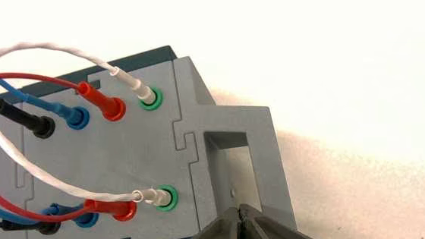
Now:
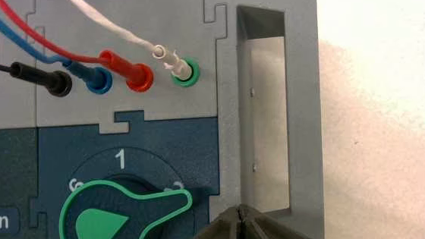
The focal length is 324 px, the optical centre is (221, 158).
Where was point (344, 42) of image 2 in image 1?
[308, 133]
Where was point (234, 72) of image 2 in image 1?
[209, 191]
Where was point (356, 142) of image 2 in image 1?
[339, 223]
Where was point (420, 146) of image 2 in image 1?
[399, 217]
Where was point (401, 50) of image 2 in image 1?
[360, 132]
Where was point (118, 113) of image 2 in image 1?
out of view
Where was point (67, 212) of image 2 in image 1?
out of view
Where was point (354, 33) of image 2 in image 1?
[315, 123]
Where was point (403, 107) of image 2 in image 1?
[374, 183]
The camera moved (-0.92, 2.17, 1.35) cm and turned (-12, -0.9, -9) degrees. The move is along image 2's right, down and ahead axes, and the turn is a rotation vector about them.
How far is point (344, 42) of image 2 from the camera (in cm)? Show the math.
Match in image 1: (308, 133)
Lens distortion: small
Corrected for the turn = (308, 133) rotated by (12, 0.9, 9) degrees = (325, 78)
Parallax in y = 78 − 42 = 36 px
Pixels from centre = 78 − 158 = -80 px
Depth = (focal length × move down − pixels from centre × move ahead) ÷ parallax = (324 × 2.17 − (-80) × 1.35) ÷ 36 = (703.08 − (-108)) ÷ 36 = 811.08 ÷ 36 = 22.5 cm
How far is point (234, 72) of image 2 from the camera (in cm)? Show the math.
Match in image 1: (209, 191)
Lens distortion: small
Corrected for the turn = (209, 191) rotated by (12, 0.9, 9) degrees = (214, 121)
Parallax in y = 121 − 72 = 49 px
Pixels from centre = 121 − 158 = -37 px
Depth = (focal length × move down − pixels from centre × move ahead) ÷ parallax = (324 × 2.17 − (-37) × 1.35) ÷ 49 = (703.08 − (-49.95)) ÷ 49 = 753.03 ÷ 49 = 15.4 cm
